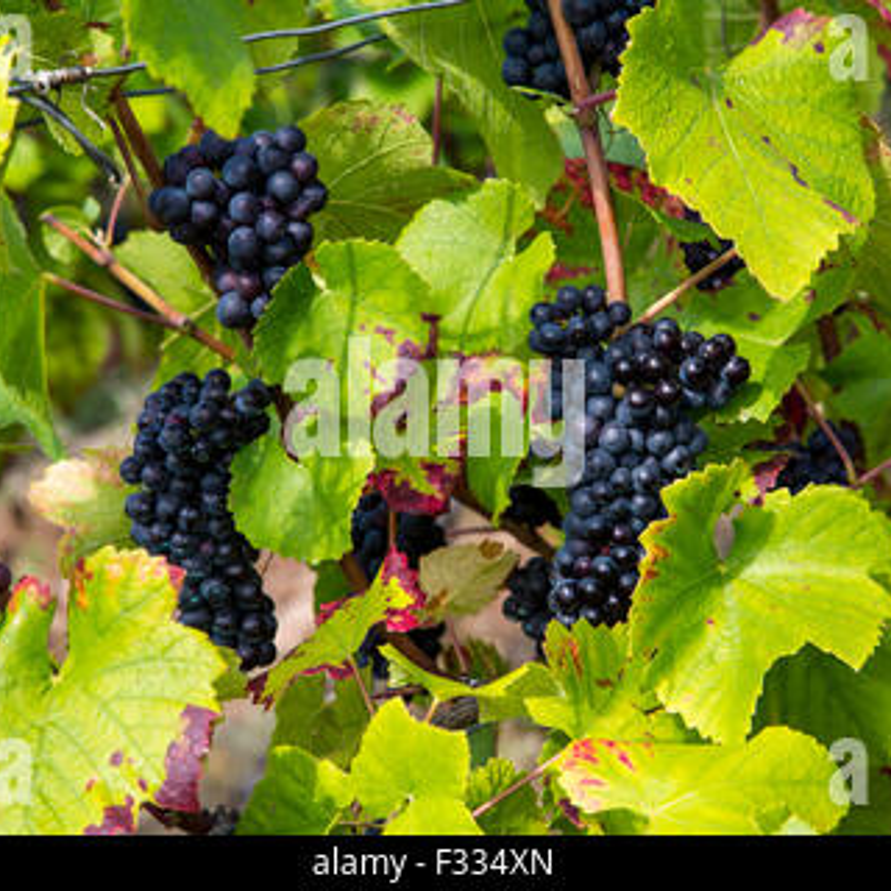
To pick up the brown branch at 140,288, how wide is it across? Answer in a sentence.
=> The estimated width of the brown branch at 140,288 is 0.6 cm.
